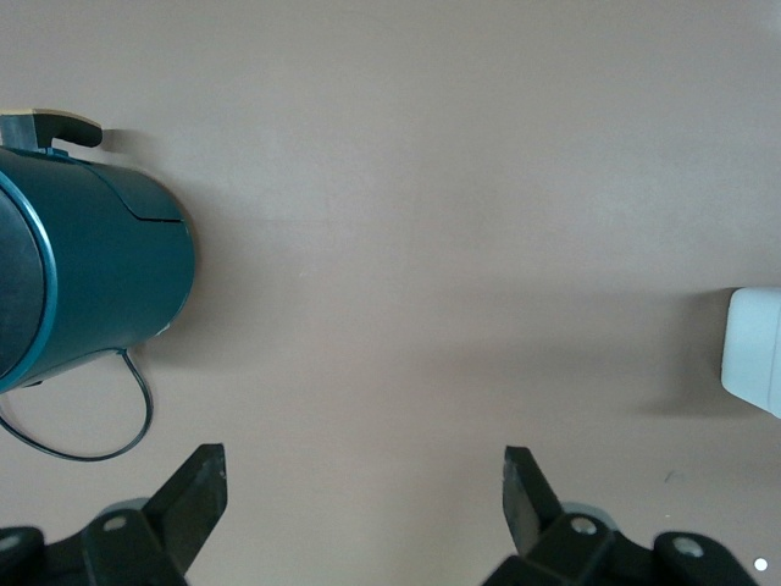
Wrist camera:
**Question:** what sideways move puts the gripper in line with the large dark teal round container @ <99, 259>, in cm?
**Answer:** 24.8 left

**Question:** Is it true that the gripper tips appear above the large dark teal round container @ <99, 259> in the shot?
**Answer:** no

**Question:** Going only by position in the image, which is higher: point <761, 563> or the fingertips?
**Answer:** the fingertips

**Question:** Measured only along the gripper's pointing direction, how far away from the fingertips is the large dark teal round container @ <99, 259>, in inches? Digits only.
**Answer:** 10.0

